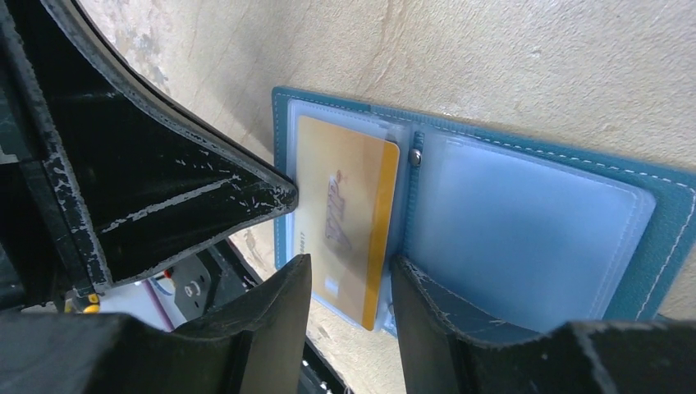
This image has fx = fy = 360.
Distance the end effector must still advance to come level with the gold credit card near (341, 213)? 2 cm
